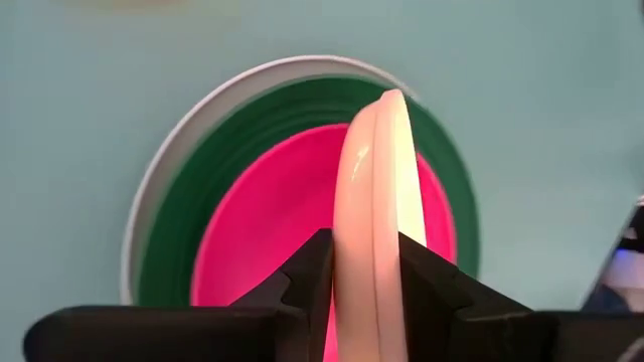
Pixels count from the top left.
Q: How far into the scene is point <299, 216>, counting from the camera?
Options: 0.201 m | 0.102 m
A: 0.201 m
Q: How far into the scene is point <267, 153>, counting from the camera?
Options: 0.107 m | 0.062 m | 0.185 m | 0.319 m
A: 0.185 m
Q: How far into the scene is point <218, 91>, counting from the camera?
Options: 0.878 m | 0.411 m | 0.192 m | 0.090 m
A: 0.192 m
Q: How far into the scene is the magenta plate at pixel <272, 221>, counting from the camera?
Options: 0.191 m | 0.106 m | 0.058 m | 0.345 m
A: 0.191 m
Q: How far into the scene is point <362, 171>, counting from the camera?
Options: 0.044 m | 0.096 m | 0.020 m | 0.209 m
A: 0.096 m
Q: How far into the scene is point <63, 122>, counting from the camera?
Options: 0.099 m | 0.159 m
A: 0.159 m
